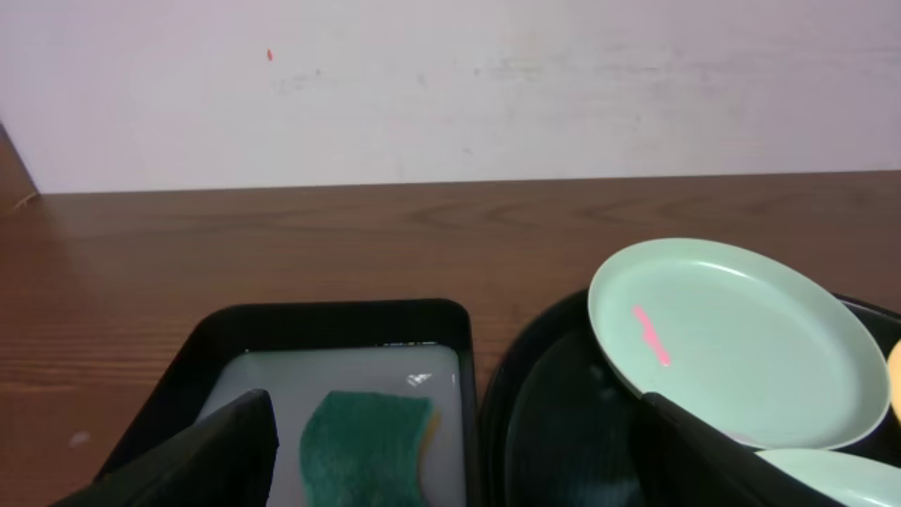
Would the back mint plate at (x=739, y=338) mostly fit inside a crop of the image's left half?
No
Which sideways error, left or right from the camera's view, does the gripper have when the sponge is the reference?
Right
Is the gripper's right side, from the camera's view, the side facing the sponge?
No
Turning the picture 90 degrees clockwise into portrait, which half would hold the back mint plate at (x=739, y=338), the bottom or top?
Bottom
